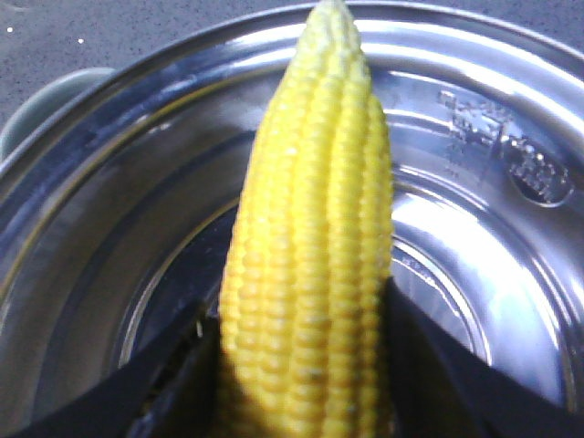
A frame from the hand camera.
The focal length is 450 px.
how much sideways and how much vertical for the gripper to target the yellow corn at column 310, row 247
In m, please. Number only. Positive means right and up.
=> (+0.002, +0.027)
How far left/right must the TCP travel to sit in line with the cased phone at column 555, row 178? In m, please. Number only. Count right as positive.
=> Not in frame.
